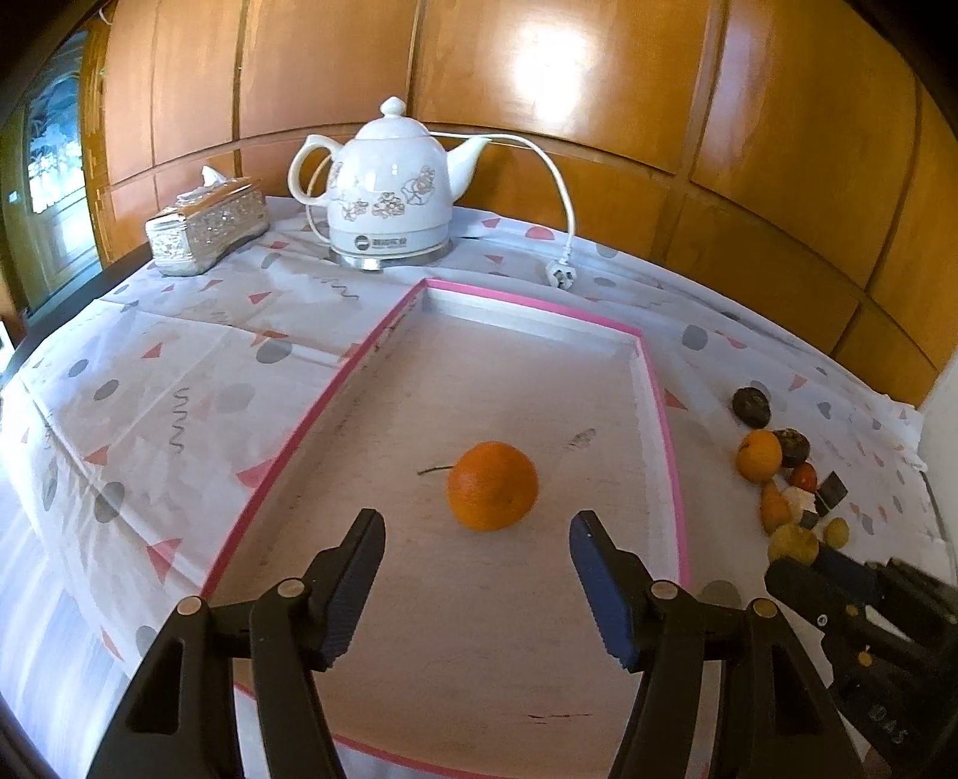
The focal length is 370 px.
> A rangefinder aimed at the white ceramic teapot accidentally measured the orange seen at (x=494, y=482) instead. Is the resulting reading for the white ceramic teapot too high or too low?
too low
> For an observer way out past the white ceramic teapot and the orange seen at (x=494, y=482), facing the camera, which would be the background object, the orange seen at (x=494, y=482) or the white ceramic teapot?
the orange
